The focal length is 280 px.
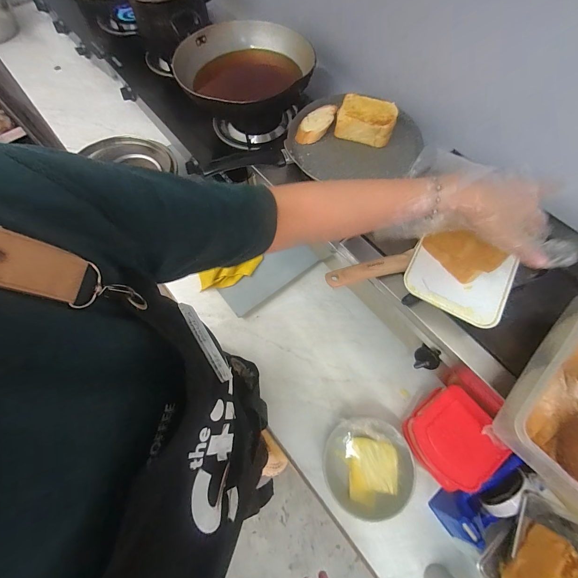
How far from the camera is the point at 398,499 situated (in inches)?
18.09

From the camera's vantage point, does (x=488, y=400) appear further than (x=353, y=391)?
No

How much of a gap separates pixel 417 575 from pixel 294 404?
0.327 m

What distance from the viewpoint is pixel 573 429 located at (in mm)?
295

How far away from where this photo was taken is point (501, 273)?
443mm

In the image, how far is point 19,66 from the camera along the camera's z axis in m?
1.024

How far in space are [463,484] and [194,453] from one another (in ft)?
1.466

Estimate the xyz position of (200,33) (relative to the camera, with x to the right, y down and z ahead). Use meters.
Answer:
(-0.206, -0.594, 0.661)

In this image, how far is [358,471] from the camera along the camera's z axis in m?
0.516

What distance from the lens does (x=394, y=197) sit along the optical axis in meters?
0.303

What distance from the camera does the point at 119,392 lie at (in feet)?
0.591

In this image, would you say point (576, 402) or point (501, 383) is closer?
point (576, 402)

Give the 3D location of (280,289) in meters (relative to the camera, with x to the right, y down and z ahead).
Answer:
(-0.019, 0.002, 0.667)

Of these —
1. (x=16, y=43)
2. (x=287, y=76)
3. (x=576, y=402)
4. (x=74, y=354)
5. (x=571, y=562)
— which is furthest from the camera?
(x=16, y=43)

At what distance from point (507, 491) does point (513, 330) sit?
0.267 meters

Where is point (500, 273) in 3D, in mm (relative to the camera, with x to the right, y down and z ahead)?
(332, -24, 443)

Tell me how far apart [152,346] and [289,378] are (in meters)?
0.428

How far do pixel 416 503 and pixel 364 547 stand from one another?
11.6 cm

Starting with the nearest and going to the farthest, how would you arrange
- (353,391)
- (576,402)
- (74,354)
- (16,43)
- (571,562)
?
1. (74,354)
2. (576,402)
3. (571,562)
4. (353,391)
5. (16,43)

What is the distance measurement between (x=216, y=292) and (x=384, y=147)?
489 millimetres

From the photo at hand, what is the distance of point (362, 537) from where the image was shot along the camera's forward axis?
483mm

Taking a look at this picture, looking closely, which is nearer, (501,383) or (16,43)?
(501,383)

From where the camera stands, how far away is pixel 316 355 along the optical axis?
0.607 meters
